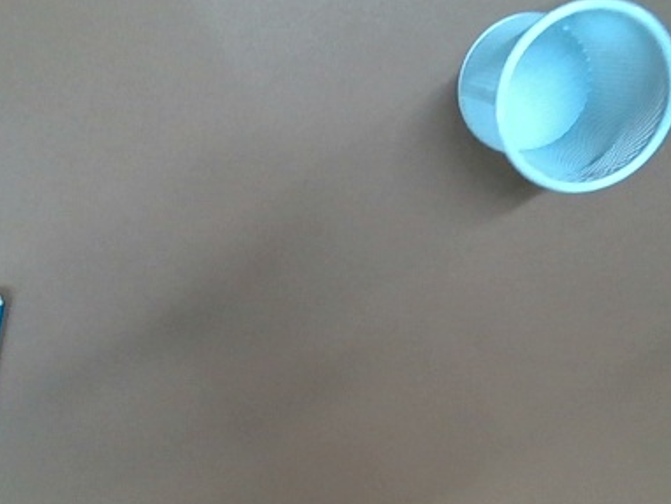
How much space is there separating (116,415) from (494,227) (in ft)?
0.96

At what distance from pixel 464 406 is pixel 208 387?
0.18 metres

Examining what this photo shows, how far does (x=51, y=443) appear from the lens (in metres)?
0.48

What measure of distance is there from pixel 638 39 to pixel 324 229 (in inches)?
8.10

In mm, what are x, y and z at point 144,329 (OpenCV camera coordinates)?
(-129, 53, 457)

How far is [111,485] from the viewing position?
0.49 metres

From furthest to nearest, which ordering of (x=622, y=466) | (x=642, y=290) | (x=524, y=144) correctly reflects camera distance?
(x=622, y=466) → (x=642, y=290) → (x=524, y=144)

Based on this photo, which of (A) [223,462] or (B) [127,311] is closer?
(B) [127,311]

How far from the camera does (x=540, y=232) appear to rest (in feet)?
1.49

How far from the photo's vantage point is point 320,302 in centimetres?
45.8

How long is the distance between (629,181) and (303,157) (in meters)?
0.21

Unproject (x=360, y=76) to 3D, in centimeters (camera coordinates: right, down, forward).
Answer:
(1.5, -10.4, 42.1)

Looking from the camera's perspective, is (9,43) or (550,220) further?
(550,220)

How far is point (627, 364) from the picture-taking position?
48.3cm

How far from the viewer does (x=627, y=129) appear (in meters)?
0.37

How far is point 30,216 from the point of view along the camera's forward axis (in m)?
0.43

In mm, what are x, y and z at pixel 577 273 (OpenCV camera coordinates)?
(164, 15, 462)

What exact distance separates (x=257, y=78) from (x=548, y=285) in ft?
0.77

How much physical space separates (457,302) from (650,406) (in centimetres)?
17.3

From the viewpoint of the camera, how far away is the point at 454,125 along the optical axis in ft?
1.42

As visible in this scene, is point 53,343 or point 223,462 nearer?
point 53,343

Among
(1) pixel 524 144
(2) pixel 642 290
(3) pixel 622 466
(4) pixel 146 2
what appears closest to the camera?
(4) pixel 146 2

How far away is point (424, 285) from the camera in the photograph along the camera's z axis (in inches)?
18.06
